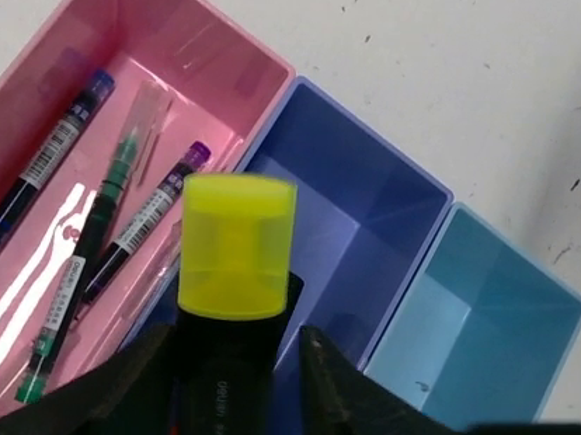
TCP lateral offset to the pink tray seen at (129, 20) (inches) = 2 left
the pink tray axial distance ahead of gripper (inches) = 5
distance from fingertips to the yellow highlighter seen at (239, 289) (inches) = 1
